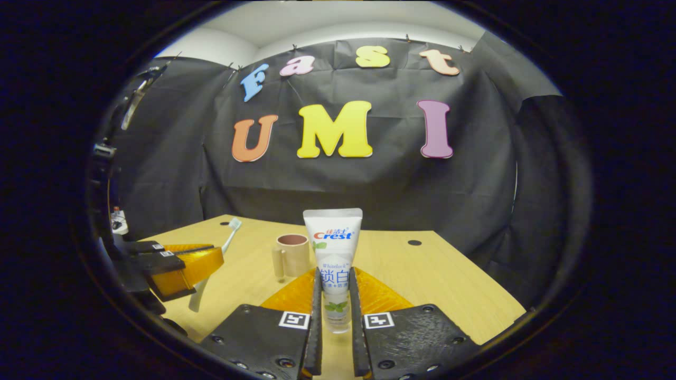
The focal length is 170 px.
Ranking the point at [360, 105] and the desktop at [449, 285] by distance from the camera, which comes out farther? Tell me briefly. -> The point at [360, 105] lies farther out.
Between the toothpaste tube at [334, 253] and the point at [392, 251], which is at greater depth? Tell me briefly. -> The point at [392, 251] is further.
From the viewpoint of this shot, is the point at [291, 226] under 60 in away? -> Yes.
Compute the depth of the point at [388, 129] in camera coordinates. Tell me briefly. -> The point at [388, 129] sits about 26.8 in away.
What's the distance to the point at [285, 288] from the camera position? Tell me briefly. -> Estimated at 4.0 in.
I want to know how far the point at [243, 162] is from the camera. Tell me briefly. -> Close to 32.3 in.
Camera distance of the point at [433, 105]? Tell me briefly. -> The point at [433, 105] sits about 23.4 in away.
